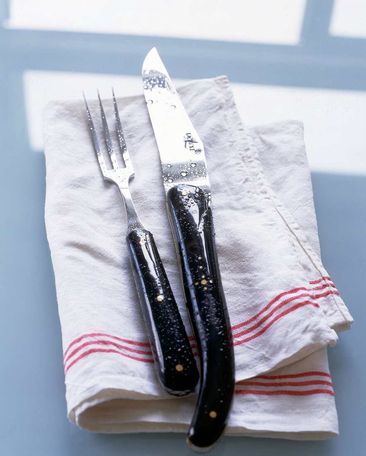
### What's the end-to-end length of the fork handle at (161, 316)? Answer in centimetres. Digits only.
8.0

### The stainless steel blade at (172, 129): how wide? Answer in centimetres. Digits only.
2.2

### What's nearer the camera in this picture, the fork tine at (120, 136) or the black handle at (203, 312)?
black handle

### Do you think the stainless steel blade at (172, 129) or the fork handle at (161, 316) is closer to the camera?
fork handle

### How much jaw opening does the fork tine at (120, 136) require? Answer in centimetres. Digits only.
0.3

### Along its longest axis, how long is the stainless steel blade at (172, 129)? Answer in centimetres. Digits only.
9.4

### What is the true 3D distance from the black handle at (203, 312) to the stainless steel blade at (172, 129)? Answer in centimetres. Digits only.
14.3

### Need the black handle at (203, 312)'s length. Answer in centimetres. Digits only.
12.2

